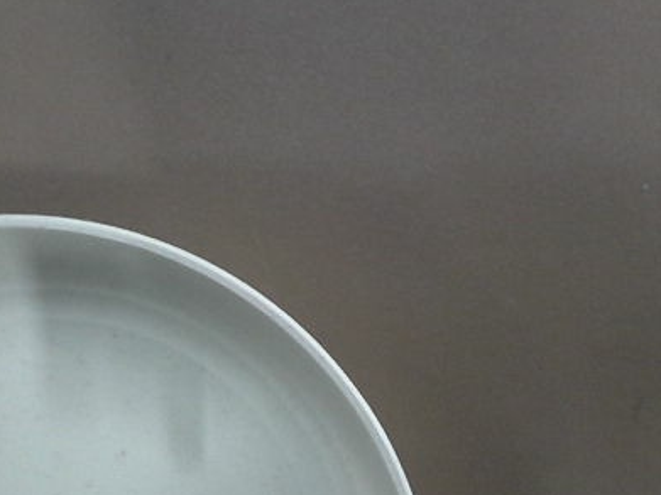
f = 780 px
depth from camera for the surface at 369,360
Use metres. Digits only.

0.217

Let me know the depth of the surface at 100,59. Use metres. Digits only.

0.215

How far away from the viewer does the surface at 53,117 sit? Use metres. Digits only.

0.216

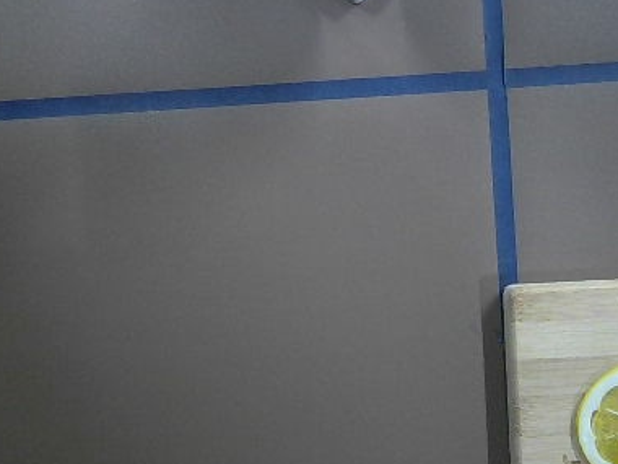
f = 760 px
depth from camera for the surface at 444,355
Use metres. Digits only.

0.386

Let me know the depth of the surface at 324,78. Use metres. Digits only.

0.390

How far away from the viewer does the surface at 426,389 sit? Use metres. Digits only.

0.386

